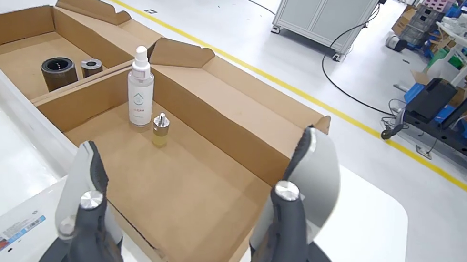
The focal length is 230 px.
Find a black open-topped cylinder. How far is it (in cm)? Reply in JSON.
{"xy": [57, 72], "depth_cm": 36.3}
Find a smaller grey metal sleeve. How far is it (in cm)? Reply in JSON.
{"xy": [91, 69], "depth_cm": 41.8}
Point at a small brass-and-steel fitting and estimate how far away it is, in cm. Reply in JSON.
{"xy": [160, 130], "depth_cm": 36.1}
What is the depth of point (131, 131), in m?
0.399
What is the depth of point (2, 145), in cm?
33.7
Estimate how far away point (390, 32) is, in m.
4.051
